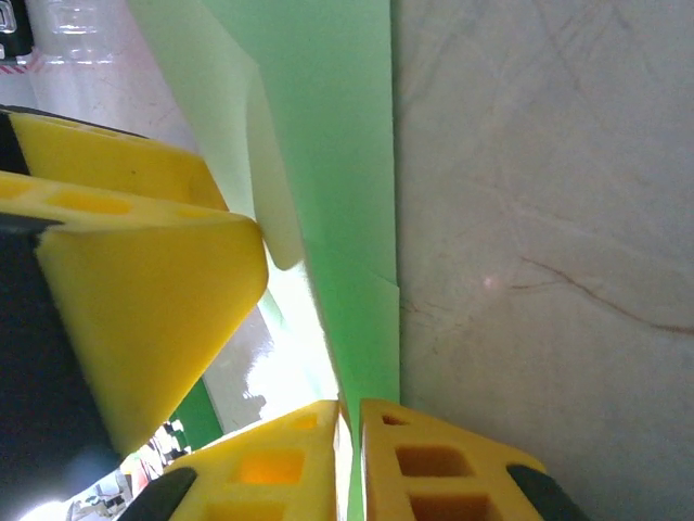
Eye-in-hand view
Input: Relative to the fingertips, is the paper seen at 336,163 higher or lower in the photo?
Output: higher
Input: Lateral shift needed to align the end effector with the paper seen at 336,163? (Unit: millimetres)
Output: left 3
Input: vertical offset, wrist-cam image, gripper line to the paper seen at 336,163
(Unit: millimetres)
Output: up 53
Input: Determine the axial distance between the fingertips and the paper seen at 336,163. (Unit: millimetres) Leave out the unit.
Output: 15
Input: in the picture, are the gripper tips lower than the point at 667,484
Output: no
